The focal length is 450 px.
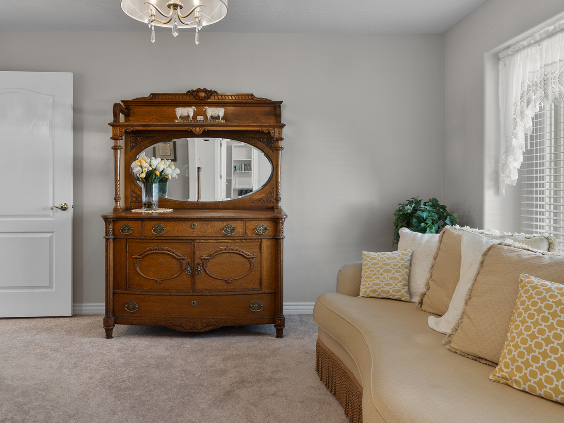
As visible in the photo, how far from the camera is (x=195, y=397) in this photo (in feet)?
7.91

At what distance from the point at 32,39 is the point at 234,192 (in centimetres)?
216

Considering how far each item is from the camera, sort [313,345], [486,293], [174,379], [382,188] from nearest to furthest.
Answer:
1. [486,293]
2. [174,379]
3. [313,345]
4. [382,188]

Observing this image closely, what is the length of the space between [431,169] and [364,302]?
1.87m

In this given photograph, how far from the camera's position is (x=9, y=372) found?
2.62 m

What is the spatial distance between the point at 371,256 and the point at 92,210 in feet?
7.87

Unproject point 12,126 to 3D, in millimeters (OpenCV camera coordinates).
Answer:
(-2203, -702, 3487)

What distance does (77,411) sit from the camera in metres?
2.23

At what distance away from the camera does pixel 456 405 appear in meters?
1.47

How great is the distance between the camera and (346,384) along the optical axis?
89.3 inches

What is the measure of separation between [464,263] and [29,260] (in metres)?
3.24

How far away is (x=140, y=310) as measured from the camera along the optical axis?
3272mm

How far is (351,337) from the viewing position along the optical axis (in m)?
2.21

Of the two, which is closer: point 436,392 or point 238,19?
point 436,392

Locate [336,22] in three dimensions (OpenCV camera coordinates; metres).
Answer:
(0.43, -1.52, 3.52)

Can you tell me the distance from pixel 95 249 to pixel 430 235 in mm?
2693

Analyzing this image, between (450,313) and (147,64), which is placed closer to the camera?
(450,313)

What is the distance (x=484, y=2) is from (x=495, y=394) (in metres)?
2.76

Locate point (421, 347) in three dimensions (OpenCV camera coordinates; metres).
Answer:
(0.58, 0.56, 1.94)

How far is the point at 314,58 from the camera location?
3.82 meters

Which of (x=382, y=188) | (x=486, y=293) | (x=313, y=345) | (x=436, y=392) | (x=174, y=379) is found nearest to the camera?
(x=436, y=392)

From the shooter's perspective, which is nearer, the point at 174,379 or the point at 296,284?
the point at 174,379

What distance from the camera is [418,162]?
3.98 m
